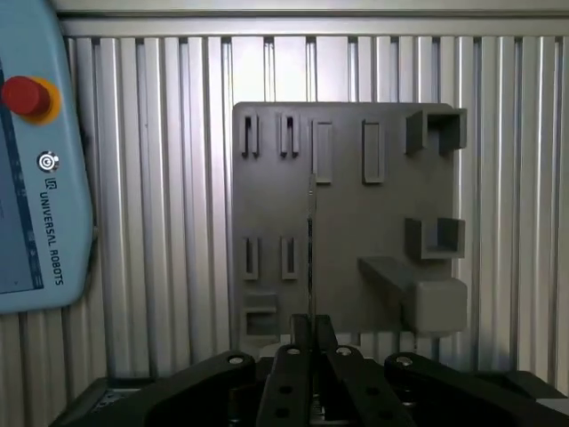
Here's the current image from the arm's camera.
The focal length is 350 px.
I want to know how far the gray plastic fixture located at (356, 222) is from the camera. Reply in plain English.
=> About 32.7 cm from the camera.
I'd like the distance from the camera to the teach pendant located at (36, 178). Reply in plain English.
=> Around 28.6 cm.
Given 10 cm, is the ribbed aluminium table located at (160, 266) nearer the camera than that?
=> No.
